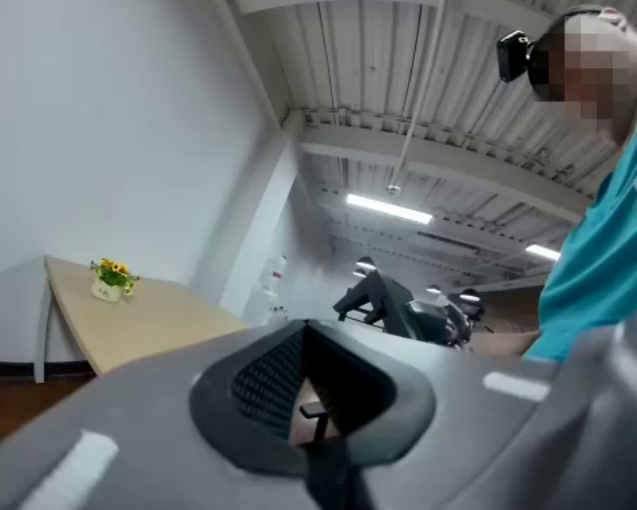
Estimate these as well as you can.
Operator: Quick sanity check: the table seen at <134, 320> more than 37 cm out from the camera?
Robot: Yes.
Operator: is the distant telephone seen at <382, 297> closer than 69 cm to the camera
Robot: Yes.
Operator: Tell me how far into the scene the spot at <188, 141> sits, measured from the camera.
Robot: 98 cm.
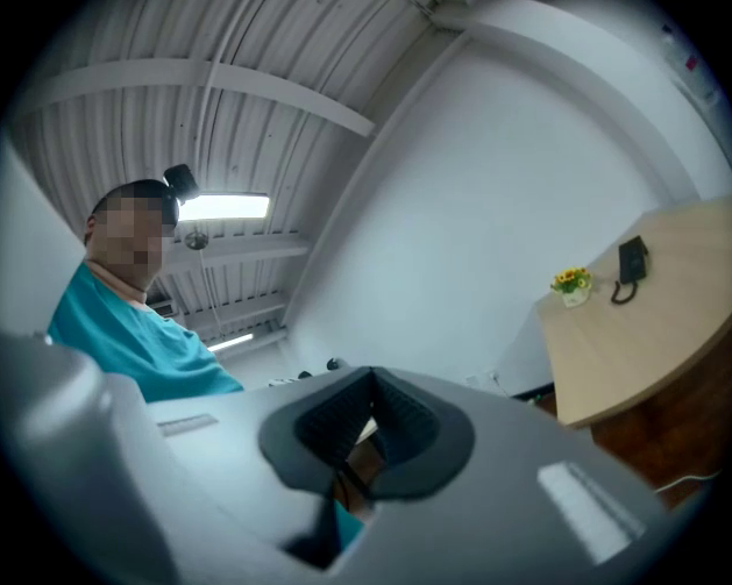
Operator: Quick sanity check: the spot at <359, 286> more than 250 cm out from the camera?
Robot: No.
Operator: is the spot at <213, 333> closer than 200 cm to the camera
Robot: No.
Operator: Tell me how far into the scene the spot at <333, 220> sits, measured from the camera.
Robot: 182 cm.
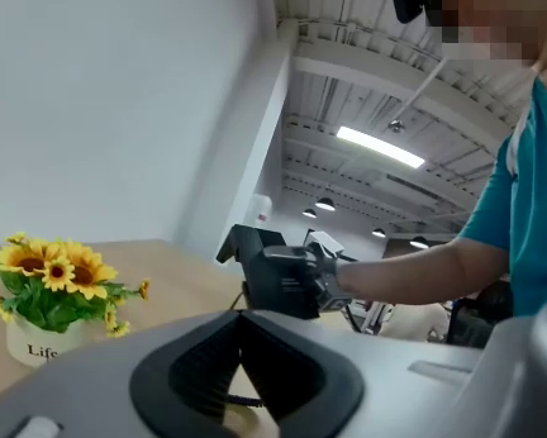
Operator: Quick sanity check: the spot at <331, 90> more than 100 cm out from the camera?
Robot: Yes.
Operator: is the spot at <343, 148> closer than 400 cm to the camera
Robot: Yes.
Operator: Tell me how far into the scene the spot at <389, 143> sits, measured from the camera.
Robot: 190 cm.
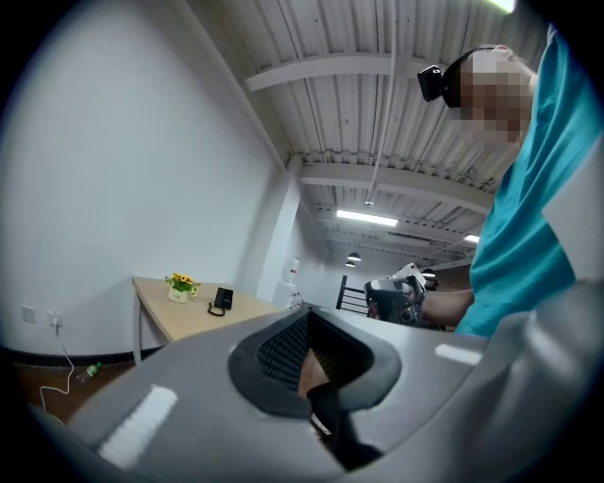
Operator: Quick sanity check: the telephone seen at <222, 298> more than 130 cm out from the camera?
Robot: No.
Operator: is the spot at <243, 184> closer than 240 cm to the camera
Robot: Yes.
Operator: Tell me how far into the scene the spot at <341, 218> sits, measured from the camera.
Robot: 362 cm.
